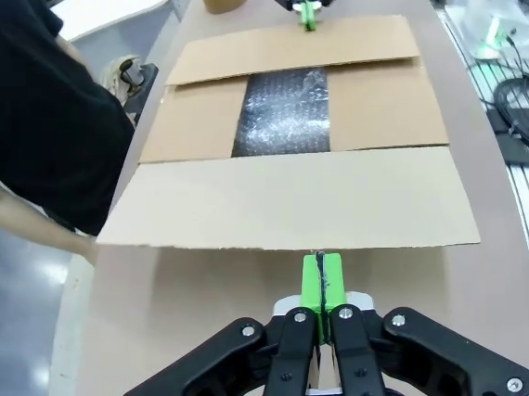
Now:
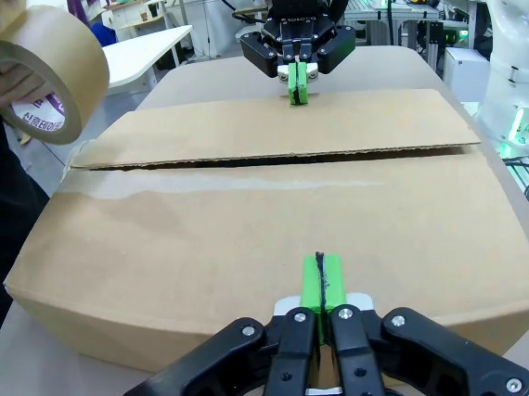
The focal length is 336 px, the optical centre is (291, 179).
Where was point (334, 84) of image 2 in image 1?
[336, 1]
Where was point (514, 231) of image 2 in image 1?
[433, 110]
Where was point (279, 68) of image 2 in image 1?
[294, 6]
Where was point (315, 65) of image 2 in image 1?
[319, 3]
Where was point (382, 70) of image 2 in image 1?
out of view
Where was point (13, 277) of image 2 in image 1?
[145, 161]
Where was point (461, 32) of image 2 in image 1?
out of view
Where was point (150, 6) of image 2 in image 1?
out of view
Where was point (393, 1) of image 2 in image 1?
out of view
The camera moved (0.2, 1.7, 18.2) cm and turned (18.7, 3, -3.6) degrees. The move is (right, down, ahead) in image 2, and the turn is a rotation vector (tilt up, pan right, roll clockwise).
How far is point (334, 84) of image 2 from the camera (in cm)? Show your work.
Same point in image 1: (336, 1)
Lens distortion: too large to triangulate
Estimated depth ≈ 58.7 cm
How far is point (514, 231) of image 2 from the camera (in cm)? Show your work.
Same point in image 1: (433, 110)
Lens distortion: too large to triangulate
Estimated depth ≈ 17.1 cm
